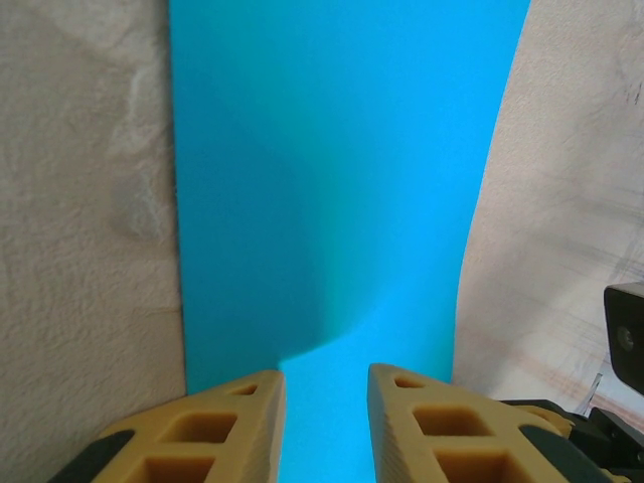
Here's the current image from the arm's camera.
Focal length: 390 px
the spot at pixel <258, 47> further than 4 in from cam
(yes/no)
no
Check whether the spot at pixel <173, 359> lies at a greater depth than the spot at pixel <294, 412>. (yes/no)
no
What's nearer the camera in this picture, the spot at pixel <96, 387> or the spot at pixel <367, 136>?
the spot at pixel <96, 387>
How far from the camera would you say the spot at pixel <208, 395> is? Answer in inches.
3.0 in
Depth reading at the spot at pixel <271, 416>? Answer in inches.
3.0 in
